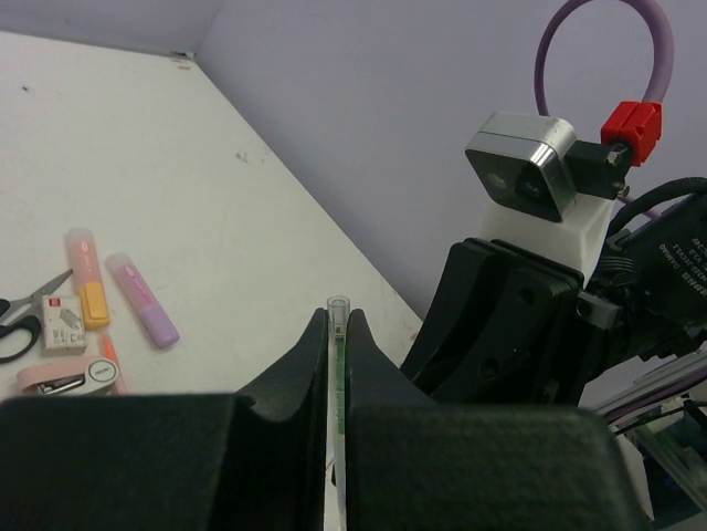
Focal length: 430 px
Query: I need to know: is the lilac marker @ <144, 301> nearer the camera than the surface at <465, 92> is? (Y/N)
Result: Y
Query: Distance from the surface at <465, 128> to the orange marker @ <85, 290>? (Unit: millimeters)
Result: about 592 mm
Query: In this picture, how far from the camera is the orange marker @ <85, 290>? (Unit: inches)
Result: about 16.0 in
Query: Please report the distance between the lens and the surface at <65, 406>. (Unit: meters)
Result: about 0.035 m
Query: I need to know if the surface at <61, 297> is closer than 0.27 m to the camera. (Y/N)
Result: N
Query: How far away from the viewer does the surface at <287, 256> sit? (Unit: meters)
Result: about 0.664 m
